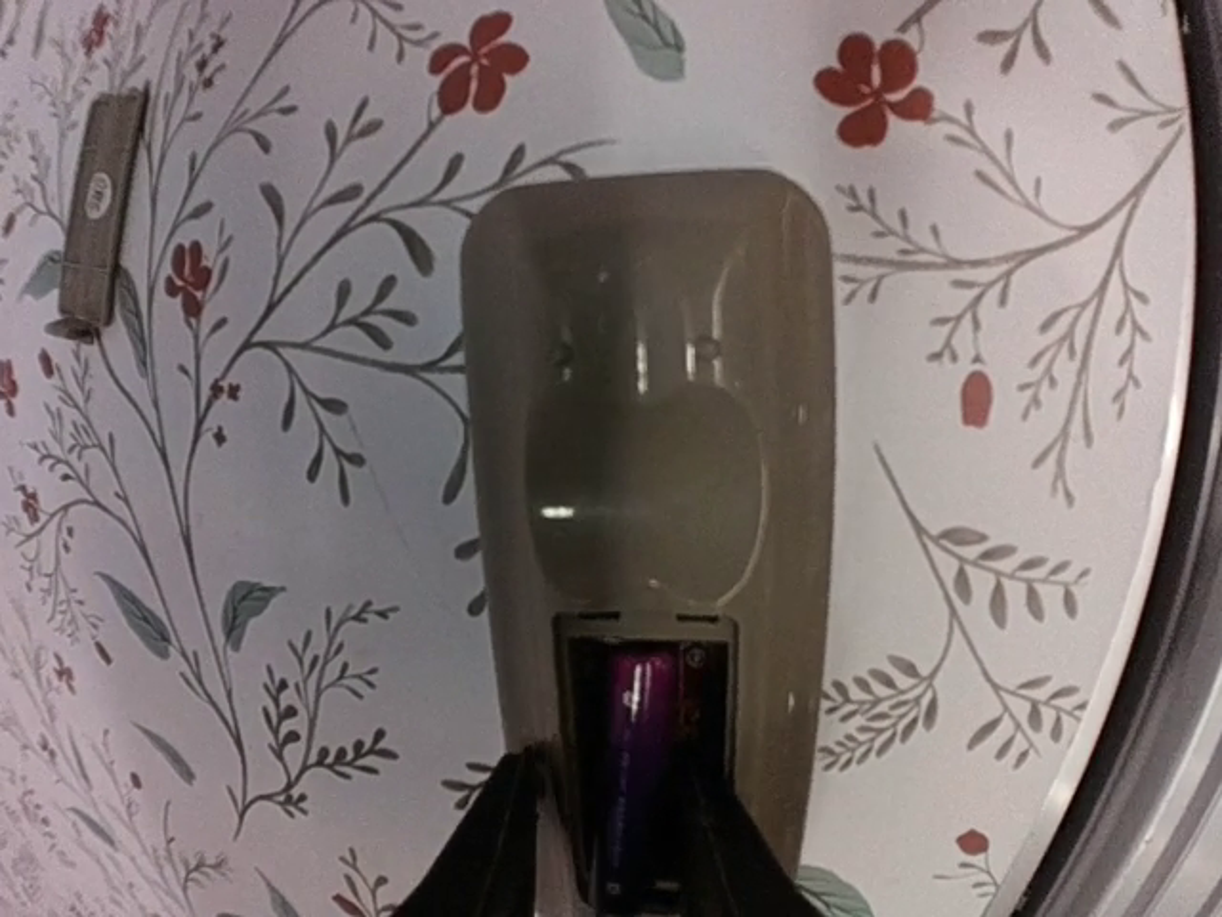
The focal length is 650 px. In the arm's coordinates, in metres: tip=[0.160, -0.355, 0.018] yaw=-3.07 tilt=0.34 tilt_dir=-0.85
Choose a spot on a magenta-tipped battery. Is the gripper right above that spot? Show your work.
Magenta-tipped battery: pixel (642, 677)
Spot straight below the gripper: (608, 780)
Offset right in the picture ≈ 0.007 m
Offset up in the picture ≈ 0.025 m
Picture right, in the arm's axes = (cos(yaw), sin(yaw)) = (cos(-3.07), sin(-3.07)) = (-0.997, -0.072)
Picture up, in the arm's axes = (-sin(yaw), cos(yaw)) = (0.072, -0.997)
Move = offset right × picture right + offset up × picture up = 0.007 × (-0.997, -0.072) + 0.025 × (0.072, -0.997) = (-0.005, -0.025) m
New position = tip + move = (0.160, -0.355) + (-0.005, -0.025) = (0.155, -0.380) m
Length of the move = √((-0.005)² + (-0.025)²) = 0.025 m
Lined up (within 0.02 m)? 0.025 ≥ 0.02, so no
